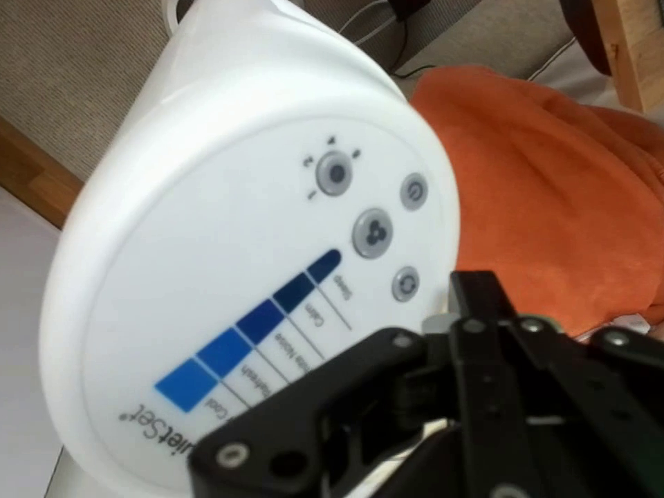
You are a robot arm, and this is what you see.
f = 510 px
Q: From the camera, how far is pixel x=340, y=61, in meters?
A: 0.172 m.
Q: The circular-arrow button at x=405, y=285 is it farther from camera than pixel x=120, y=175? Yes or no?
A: Yes.
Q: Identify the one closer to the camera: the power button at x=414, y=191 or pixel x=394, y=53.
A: The power button at x=414, y=191.
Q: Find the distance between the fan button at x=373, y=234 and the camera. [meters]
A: 0.159 m.
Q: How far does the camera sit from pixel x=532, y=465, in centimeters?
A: 7.1 cm.
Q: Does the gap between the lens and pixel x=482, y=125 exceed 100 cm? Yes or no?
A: No.
